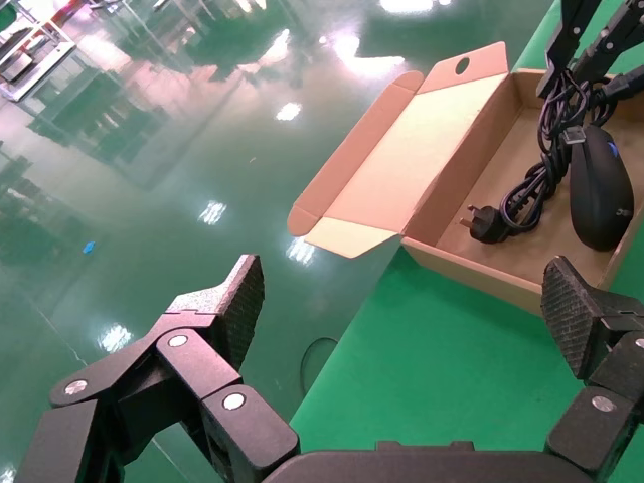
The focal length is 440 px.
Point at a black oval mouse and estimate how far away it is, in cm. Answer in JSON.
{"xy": [600, 186], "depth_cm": 33.6}
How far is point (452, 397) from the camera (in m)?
0.38
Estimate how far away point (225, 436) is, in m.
0.08
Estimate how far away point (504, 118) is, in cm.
48.6
